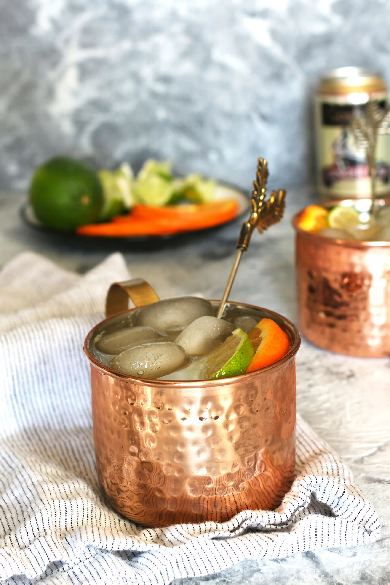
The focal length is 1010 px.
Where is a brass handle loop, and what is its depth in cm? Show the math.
Pixel: (127, 292)
Endpoints: (105, 302), (152, 288)
Size in the image = √((152 − 105)² + (302 − 288)²) = 49 px
True size ≈ 2.4 cm
Distance from the camera = focal length × true size ÷ size in the image = 1010 × 2.4 ÷ 49 = 49.5 cm
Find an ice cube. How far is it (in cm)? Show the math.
Pixel: (151, 360)
Endpoints: (110, 364), (187, 355)
Size in the image = √((187 − 110)² + (364 − 355)²) = 78 px
True size ≈ 3.2 cm
Distance from the camera = focal length × true size ÷ size in the image = 1010 × 3.2 ÷ 78 = 41.4 cm
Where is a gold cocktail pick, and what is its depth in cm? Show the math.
Pixel: (255, 220)
Endpoints: (218, 317), (266, 161)
Size in the image = √((266 − 218)² + (317 − 161)²) = 163 px
True size ≈ 7.9 cm
Distance from the camera = focal length × true size ÷ size in the image = 1010 × 7.9 ÷ 163 = 49.0 cm
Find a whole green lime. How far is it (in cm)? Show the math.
Pixel: (65, 194)
Endpoints: (35, 170), (96, 219)
Size in the image = √((96 − 35)² + (219 − 170)²) = 78 px
True size ≈ 6.3 cm
Distance from the camera = focal length × true size ÷ size in the image = 1010 × 6.3 ÷ 78 = 81.6 cm
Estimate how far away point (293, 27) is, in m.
0.964
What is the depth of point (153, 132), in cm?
101.0
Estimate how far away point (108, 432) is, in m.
0.428
